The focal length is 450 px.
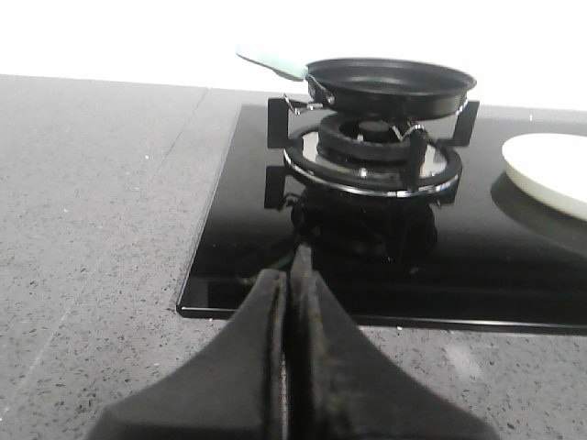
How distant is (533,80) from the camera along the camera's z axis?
27.96 inches

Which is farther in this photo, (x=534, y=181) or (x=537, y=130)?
(x=537, y=130)

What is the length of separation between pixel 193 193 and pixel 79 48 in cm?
42.5

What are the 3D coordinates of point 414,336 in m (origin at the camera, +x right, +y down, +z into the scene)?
(0.066, 0.076, 0.250)

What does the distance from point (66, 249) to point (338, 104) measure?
0.237 m

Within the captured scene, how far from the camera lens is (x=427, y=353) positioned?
0.240 meters

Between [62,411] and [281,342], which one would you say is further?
[62,411]

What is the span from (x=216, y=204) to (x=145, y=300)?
118mm

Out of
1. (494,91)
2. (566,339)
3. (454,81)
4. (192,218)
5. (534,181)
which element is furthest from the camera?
(494,91)

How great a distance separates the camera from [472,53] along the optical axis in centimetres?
68.8

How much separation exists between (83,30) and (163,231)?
47.2 centimetres

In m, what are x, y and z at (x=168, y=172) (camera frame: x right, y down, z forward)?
(-0.118, -0.025, 0.422)

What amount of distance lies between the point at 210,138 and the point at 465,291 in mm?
328

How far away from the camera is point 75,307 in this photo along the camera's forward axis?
0.256m

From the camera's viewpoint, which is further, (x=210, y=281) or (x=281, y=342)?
(x=210, y=281)

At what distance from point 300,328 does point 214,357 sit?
1.13 inches

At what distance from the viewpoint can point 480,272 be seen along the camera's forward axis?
0.302 meters

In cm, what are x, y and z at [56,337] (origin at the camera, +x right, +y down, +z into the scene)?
(-12.4, 7.2, 23.6)

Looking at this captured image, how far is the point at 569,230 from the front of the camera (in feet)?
1.181

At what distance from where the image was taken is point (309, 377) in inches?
3.13

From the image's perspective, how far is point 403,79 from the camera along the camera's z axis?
487 mm

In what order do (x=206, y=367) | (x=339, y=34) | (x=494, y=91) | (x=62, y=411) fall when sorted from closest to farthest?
(x=206, y=367) < (x=62, y=411) < (x=339, y=34) < (x=494, y=91)

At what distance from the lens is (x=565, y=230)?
36.0 cm
